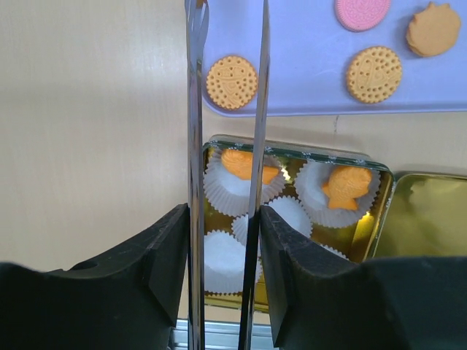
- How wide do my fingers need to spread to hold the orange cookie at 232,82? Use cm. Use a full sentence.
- The span of the orange cookie at 232,82 from edge to edge is 5 centimetres.
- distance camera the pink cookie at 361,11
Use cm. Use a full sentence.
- The pink cookie at 361,11 is at a depth of 24 centimetres.
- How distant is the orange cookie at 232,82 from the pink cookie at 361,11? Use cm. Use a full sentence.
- The distance of the pink cookie at 361,11 from the orange cookie at 232,82 is about 12 centimetres.
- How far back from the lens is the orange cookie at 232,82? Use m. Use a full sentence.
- From where the picture was taken, the orange cookie at 232,82 is about 0.26 metres away.
